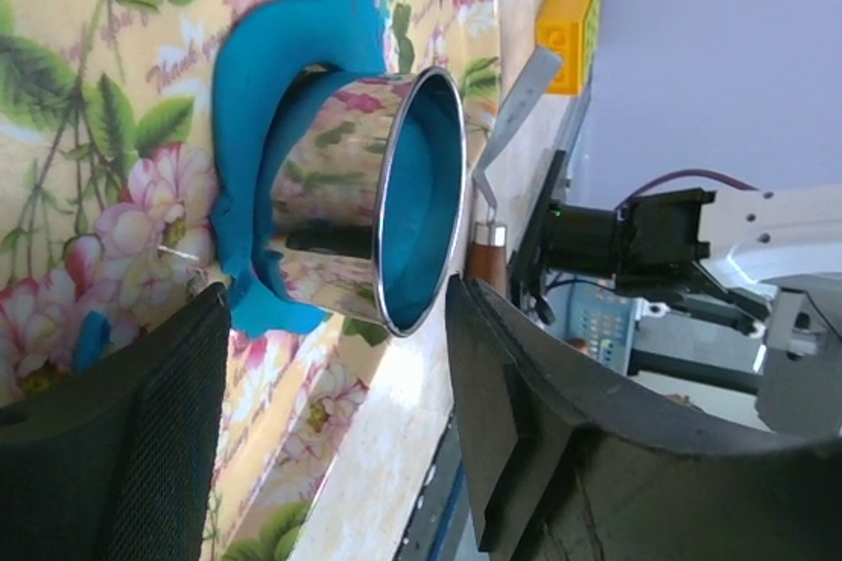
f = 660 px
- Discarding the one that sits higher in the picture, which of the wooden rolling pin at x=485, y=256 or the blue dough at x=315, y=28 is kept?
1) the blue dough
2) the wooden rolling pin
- 2)
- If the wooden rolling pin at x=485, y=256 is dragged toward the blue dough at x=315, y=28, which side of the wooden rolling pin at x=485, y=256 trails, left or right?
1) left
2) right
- 2)
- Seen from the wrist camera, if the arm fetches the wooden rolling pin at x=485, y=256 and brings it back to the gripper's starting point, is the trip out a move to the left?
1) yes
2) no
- 2)
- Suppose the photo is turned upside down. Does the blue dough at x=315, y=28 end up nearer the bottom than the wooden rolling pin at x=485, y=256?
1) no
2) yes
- 2)
